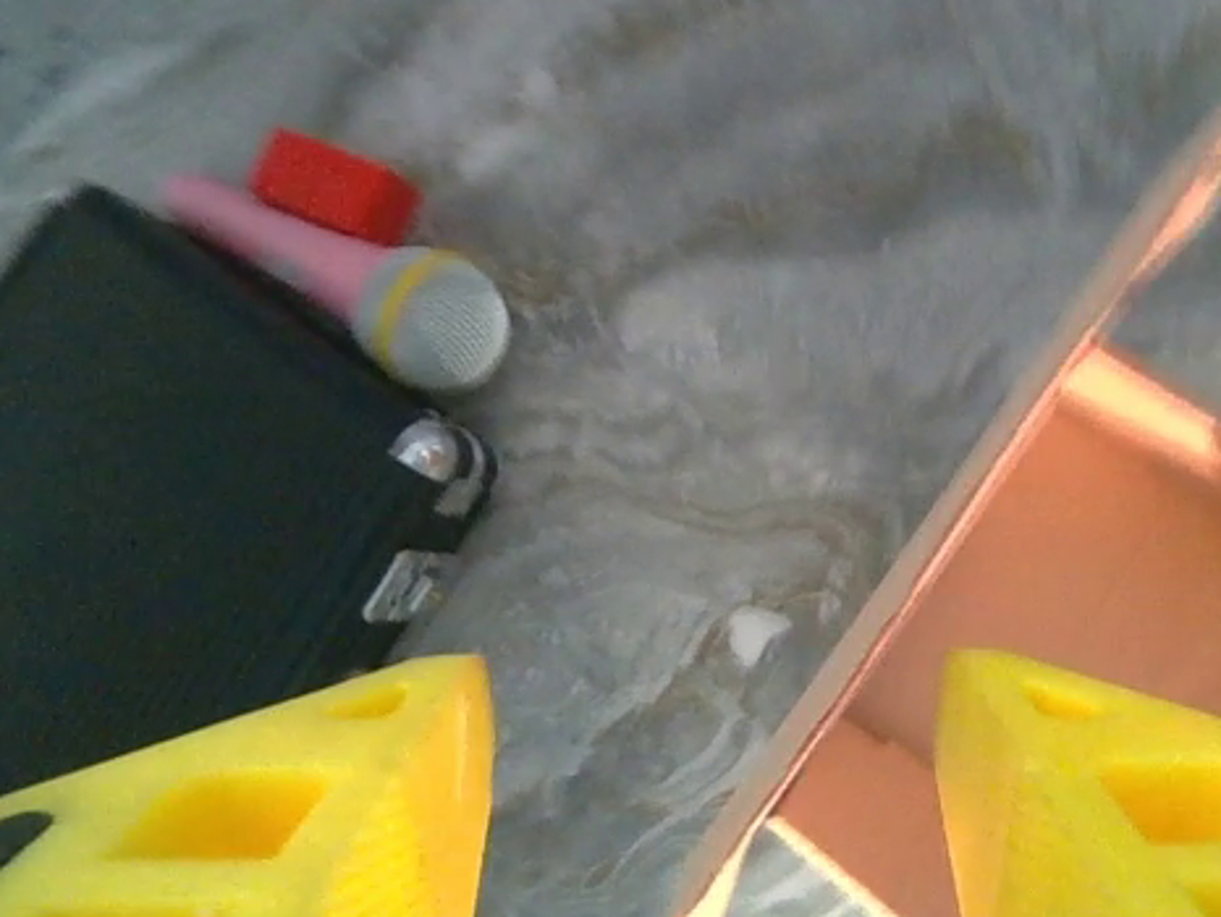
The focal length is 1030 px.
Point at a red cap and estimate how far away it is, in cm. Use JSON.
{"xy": [328, 192], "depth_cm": 40.5}
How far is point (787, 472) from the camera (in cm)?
36.5
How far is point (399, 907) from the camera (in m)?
0.069
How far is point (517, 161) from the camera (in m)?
0.424
